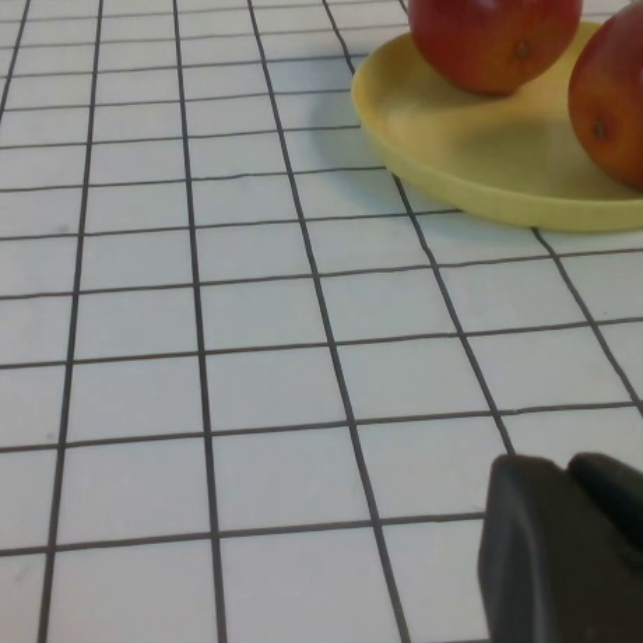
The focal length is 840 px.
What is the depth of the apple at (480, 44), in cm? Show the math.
Real size ≈ 7.4 cm
Endpoints: (415, 44), (569, 44)
Size in the image = 569 - 415 = 154 px
Distance = focal length · real size / size in the image = 840 · 7.4 / 154 = 40.4 cm
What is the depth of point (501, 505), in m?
0.11
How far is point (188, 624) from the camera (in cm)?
23.8
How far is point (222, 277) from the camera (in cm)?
35.1
